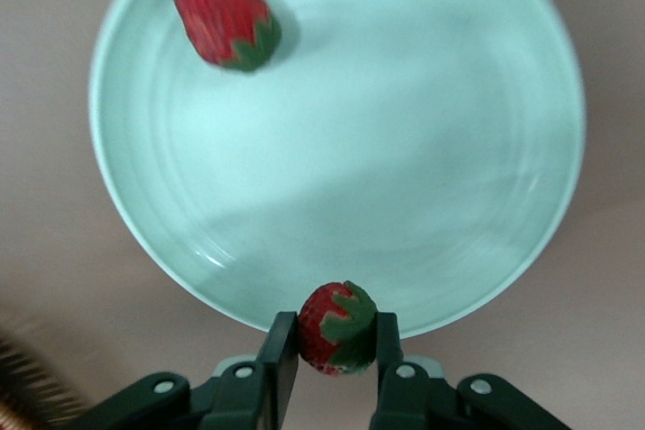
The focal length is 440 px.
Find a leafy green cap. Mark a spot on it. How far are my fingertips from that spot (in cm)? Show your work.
Where the fingertips would meet: at (335, 337), depth ~ 16.4 cm
Leafy green cap: at (338, 329), depth ~ 14.1 cm
Ahead = object depth - fingertip depth = 14.1 - 16.4 = -2.3 cm
Right of the fingertips ~ 0.2 cm
Down from the fingertips ~ -1.2 cm
Straight-line distance = sqrt(ahead**2 + right**2 + down**2) = sqrt((-2.3)**2 + 0.2**2 + (-1.2)**2) = 2.6 cm
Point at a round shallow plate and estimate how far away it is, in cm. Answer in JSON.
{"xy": [449, 124], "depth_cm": 19.3}
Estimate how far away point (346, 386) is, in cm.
27.2
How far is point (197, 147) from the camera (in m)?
0.200
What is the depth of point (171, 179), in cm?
20.0
